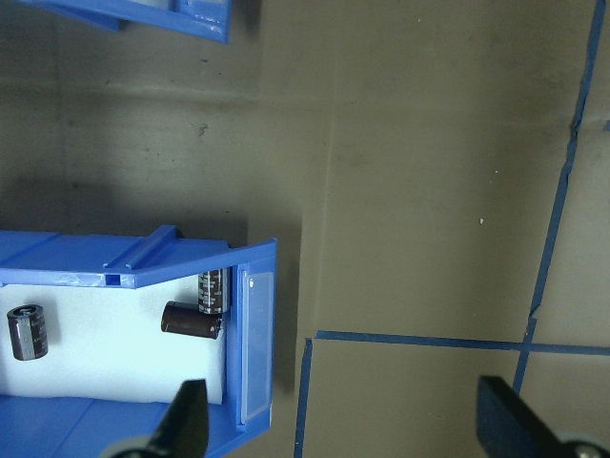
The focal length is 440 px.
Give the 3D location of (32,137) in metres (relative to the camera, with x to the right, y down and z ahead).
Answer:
(-0.263, -0.086, 0.418)

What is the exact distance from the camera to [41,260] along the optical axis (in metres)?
0.344

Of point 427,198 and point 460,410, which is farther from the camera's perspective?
point 460,410

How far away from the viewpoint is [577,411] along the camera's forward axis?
503 millimetres

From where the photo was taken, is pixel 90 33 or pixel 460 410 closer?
pixel 90 33

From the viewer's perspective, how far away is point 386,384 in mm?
492

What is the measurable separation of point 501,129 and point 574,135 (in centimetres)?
7.1

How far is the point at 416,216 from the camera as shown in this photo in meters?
0.440

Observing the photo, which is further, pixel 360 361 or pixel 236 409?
pixel 360 361

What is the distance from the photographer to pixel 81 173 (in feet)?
1.403

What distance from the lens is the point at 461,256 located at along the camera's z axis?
0.452 metres

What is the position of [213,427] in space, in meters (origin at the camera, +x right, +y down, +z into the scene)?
(-0.093, 0.196, 0.432)

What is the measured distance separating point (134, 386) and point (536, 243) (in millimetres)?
448

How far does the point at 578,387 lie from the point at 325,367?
0.287 metres

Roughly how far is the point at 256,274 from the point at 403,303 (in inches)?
6.80

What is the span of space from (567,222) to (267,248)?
304 mm

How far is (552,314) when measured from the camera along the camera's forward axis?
0.470 meters

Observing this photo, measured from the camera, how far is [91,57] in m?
0.400

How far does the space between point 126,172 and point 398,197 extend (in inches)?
10.52

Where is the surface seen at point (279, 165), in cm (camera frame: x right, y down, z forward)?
(-2.8, -6.1, 42.6)

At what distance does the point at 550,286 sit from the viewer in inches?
18.18
